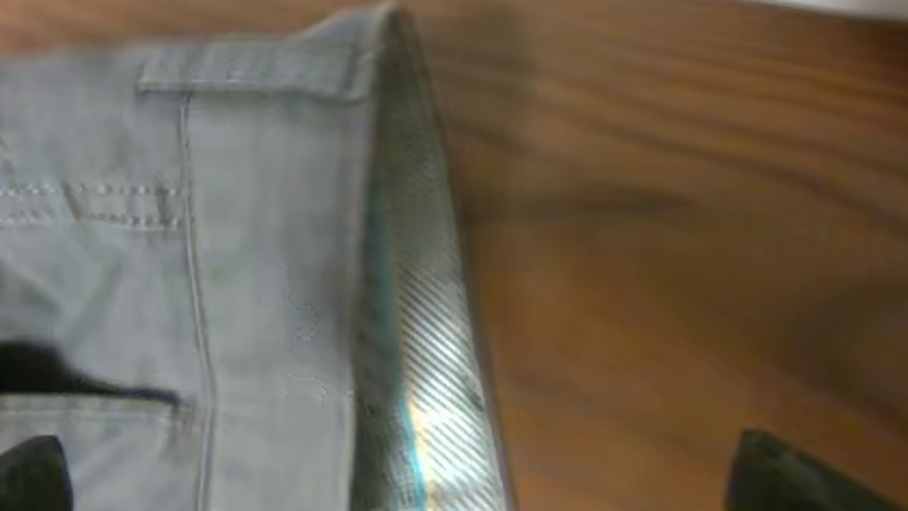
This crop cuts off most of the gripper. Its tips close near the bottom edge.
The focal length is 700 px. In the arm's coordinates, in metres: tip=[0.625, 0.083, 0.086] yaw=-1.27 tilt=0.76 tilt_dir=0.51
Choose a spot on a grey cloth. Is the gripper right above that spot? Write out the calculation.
Grey cloth: at (89, 205)
Going straight down, the gripper lands at: (460, 480)
Gap right in the image ≈ -0.076 m
Gap up in the image ≈ 0.059 m
Image right, in the arm's axes = (cos(yaw), sin(yaw)) = (cos(-1.27), sin(-1.27)) = (0.296, -0.955)
Image up, in the arm's axes = (-sin(yaw), cos(yaw)) = (0.955, 0.296)
Move = gap right × image right + gap up × image up = -0.076 × (0.296, -0.955) + 0.059 × (0.955, 0.296) = (0.034, 0.090) m
Goal = tip + move = (0.625, 0.083) + (0.034, 0.090) = (0.659, 0.173) m
Distance to move = √(0.034² + 0.090²) = 0.096 m
Lined up (within 0.02 m)? 0.096 ≥ 0.02, so no
